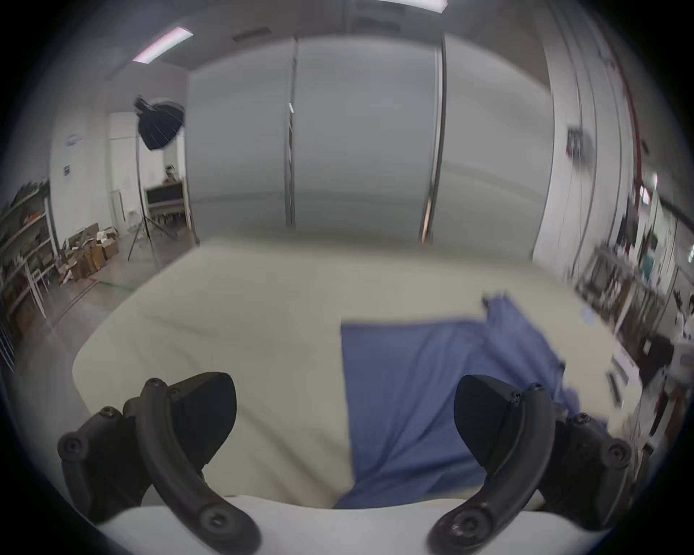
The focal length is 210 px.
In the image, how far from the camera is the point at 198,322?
41.7cm

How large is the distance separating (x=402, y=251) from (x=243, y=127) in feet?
4.635

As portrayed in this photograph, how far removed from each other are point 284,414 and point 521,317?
0.693 m

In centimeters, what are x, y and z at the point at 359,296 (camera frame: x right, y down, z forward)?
(3.5, 5.1, 57.3)

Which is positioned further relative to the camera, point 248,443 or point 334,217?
point 334,217

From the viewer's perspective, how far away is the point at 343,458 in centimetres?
22.6

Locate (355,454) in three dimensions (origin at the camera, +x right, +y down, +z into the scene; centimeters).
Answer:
(1.2, 26.3, 23.4)

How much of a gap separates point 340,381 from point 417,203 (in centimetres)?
135.2

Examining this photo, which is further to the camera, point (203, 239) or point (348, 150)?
point (203, 239)

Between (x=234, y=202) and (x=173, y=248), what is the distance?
146.6cm

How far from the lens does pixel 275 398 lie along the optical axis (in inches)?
11.86

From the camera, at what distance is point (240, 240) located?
2.874 ft

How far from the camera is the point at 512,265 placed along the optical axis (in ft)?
2.906

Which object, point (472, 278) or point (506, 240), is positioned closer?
point (472, 278)

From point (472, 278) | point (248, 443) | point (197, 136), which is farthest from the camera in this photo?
point (197, 136)

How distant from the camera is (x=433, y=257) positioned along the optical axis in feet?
2.816

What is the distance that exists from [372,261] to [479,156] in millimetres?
1243

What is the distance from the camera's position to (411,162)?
122.0 cm

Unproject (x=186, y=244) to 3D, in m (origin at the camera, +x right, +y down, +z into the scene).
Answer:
(-2.088, -0.443, 2.124)

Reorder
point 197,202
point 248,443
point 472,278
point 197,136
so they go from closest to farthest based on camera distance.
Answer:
point 248,443 < point 472,278 < point 197,136 < point 197,202

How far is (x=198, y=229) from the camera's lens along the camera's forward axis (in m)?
1.516

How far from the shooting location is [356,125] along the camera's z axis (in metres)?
1.115

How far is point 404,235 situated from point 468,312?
104.9 cm
